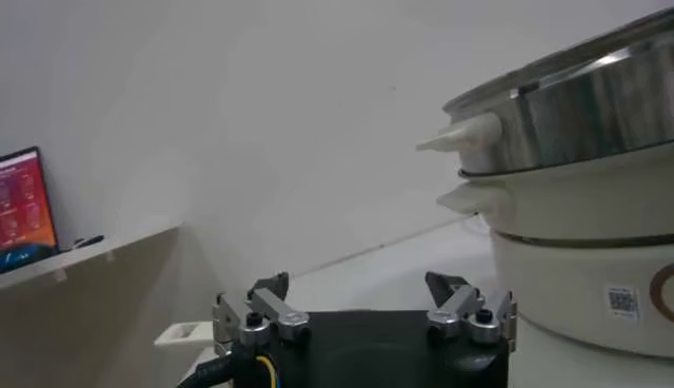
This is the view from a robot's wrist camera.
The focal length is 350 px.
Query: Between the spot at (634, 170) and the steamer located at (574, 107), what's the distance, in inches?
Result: 2
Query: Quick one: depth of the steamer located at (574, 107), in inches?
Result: 9
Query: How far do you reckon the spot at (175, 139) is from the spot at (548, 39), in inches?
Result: 33
